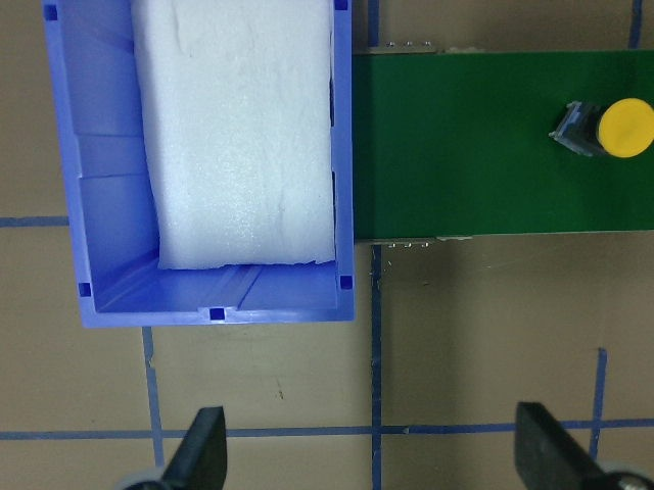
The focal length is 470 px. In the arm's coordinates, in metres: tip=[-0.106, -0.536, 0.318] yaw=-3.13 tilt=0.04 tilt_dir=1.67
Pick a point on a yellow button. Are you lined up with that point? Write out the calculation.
Yellow button: at (625, 132)
Going straight down, the gripper lands at: (348, 288)
Gap right in the image ~ 0.190 m
Gap up in the image ~ 0.106 m
Image right, in the arm's axes = (cos(yaw), sin(yaw)) = (cos(-3.13), sin(-3.13)) = (-1.000, -0.012)
Image up, in the arm's axes = (-sin(yaw), cos(yaw)) = (0.012, -1.000)
Move = gap right * image right + gap up * image up = 0.190 * (-1.000, -0.012) + 0.106 * (0.012, -1.000) = (-0.189, -0.108) m
Goal = tip + move = (-0.106, -0.536) + (-0.189, -0.108) = (-0.295, -0.644) m
Distance to move = sqrt((-0.189)**2 + (-0.108)**2) = 0.218 m
Lined up (within 0.02 m)? 0.218 >= 0.02, so no
